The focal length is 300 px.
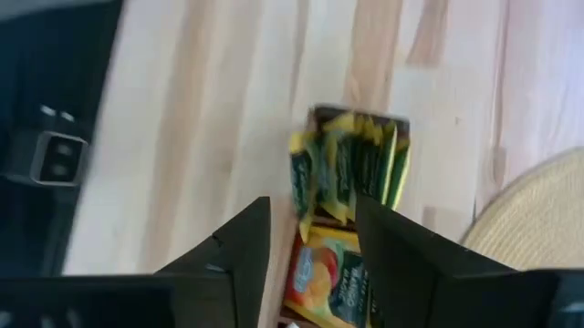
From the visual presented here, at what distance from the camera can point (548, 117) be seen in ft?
0.860

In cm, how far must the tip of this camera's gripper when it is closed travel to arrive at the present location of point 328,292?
10.5

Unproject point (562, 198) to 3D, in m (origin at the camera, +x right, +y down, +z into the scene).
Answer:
(0.236, 0.031, 0.255)

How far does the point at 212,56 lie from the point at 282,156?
0.118 m

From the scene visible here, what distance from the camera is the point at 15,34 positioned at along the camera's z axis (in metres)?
0.298

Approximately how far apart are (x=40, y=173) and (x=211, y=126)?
139 mm

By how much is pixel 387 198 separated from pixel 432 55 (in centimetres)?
17.1

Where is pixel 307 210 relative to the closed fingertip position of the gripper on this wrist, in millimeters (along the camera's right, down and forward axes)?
(1, 13, 88)

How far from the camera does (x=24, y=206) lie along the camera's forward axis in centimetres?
28.0

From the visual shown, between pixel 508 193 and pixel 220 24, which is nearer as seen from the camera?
pixel 508 193

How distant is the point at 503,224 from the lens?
0.256m

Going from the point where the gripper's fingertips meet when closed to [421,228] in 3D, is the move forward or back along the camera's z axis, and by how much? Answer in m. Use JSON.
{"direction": "back", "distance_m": 0.030}

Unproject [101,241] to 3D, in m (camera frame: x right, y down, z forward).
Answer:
(-0.176, 0.075, 0.275)

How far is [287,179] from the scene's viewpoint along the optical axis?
27.1cm

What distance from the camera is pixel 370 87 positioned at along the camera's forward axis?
10.80 inches

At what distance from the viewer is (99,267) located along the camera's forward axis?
0.273 meters

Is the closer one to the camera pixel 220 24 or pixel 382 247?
pixel 382 247

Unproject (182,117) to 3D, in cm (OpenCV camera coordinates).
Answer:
(-10.2, -4.3, 28.2)

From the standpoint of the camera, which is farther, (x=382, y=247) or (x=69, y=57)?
(x=69, y=57)

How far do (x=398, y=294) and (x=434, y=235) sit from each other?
1.8 centimetres

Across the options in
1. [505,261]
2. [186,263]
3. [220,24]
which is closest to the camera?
[186,263]

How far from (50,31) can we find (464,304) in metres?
0.398

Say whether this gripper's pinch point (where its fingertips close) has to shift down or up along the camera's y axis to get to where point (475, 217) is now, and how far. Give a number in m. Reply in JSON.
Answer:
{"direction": "down", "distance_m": 0.030}

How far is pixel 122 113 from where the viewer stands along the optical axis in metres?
0.285

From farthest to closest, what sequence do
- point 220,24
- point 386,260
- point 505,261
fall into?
point 220,24, point 505,261, point 386,260

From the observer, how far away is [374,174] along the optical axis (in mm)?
180

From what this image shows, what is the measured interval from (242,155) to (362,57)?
0.145 metres
